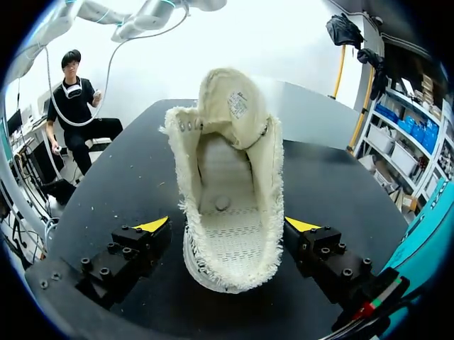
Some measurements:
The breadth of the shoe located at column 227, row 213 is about 8 cm.
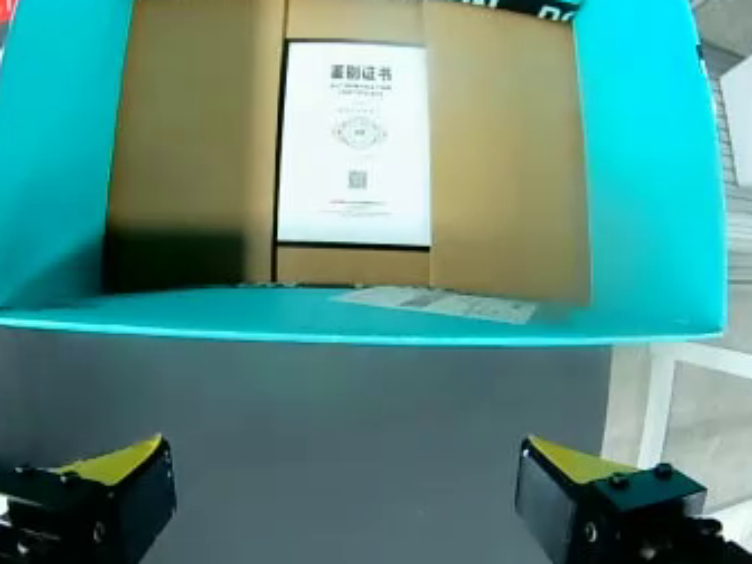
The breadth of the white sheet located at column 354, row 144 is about 11 cm.
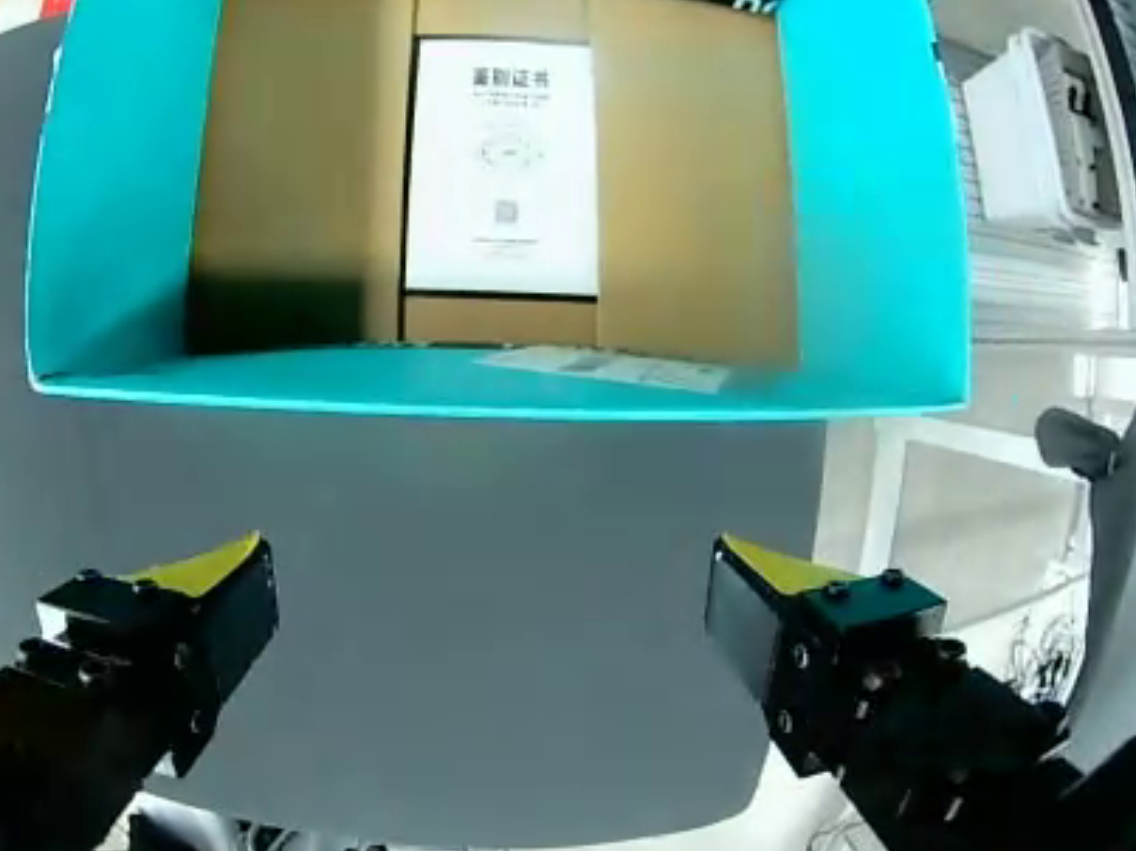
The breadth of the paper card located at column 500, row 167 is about 11 cm.
